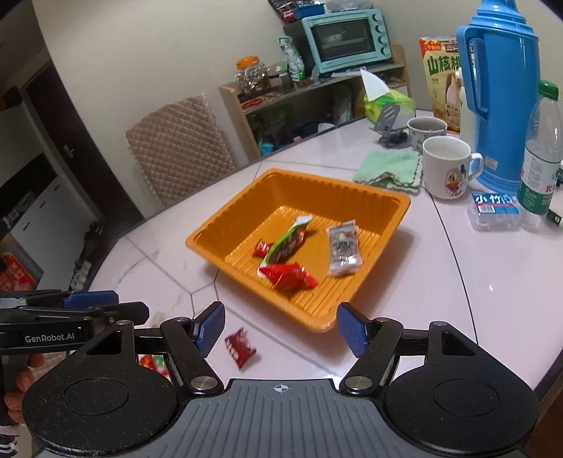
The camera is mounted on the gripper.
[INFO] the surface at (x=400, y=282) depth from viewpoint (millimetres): 311
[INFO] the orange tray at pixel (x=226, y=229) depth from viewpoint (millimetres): 434
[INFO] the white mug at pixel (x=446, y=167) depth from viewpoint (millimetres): 327
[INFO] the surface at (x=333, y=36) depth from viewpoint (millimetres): 947
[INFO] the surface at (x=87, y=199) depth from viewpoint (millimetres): 2542
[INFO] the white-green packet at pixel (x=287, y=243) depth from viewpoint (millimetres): 385
